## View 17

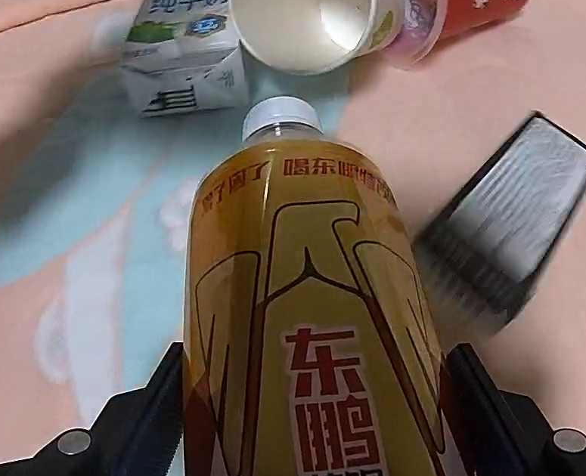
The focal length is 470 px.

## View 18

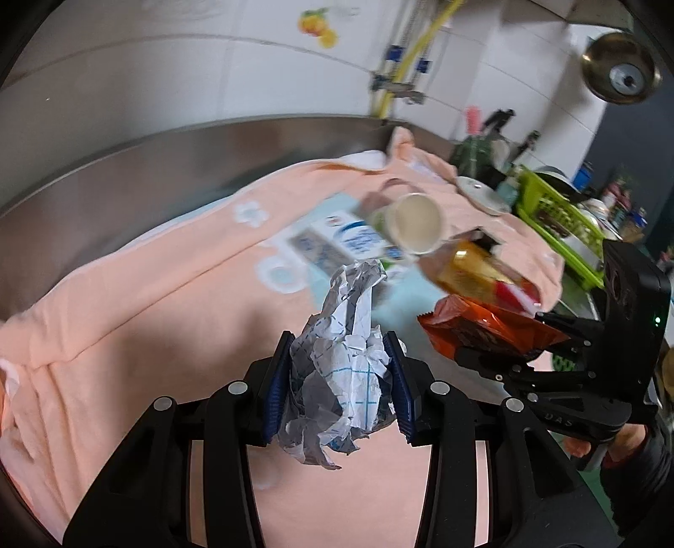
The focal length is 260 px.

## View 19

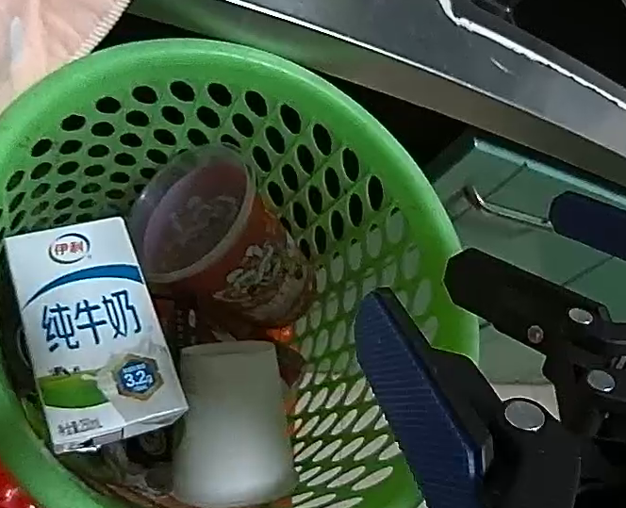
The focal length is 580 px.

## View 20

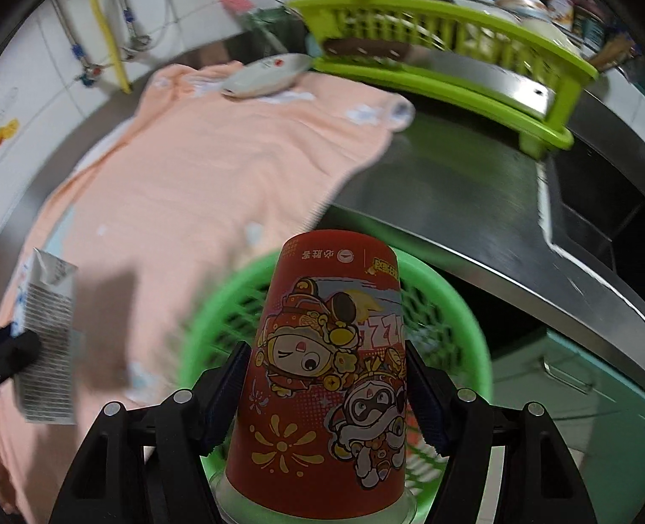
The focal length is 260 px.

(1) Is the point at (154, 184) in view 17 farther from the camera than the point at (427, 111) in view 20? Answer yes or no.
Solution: no
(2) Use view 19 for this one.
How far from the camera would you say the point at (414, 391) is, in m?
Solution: 0.102 m
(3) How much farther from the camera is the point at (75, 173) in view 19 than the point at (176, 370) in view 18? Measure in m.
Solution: 0.156 m
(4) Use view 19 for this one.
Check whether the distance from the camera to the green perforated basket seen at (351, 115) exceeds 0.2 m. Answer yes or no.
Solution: yes
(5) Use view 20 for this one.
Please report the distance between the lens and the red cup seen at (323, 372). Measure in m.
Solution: 0.079 m
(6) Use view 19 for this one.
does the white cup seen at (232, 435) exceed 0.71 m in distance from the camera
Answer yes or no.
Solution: no
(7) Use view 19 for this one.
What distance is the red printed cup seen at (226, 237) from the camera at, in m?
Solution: 0.313 m
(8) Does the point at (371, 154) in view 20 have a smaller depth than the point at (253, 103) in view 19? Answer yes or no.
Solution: yes
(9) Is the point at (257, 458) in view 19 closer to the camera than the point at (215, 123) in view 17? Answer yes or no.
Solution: no
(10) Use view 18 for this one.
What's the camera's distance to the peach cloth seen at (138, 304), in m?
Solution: 0.178 m
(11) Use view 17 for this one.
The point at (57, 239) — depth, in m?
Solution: 0.209 m
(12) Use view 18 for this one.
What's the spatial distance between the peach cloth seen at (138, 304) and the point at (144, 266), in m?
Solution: 0.038 m
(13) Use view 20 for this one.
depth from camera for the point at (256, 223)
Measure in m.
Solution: 0.246 m
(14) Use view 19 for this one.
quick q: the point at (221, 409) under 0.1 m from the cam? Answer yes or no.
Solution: no
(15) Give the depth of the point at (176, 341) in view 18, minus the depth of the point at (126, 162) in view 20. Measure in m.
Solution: -0.171 m
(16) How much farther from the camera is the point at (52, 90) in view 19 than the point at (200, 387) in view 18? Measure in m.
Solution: 0.084 m
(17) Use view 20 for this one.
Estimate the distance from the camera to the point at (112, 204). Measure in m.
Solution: 0.290 m
